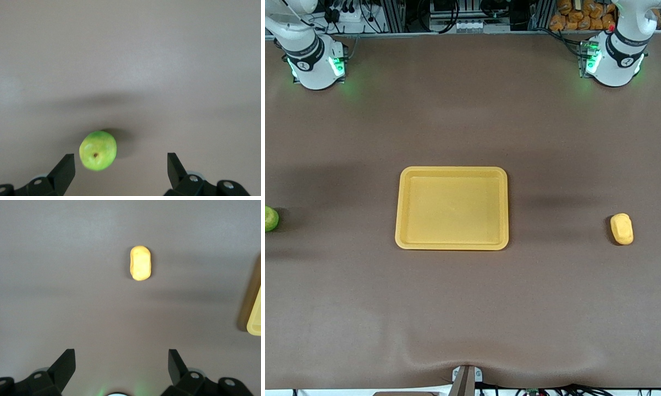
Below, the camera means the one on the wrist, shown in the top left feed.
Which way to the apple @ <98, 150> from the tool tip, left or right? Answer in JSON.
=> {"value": "left"}
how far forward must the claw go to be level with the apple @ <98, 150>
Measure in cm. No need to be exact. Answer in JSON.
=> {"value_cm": 16}
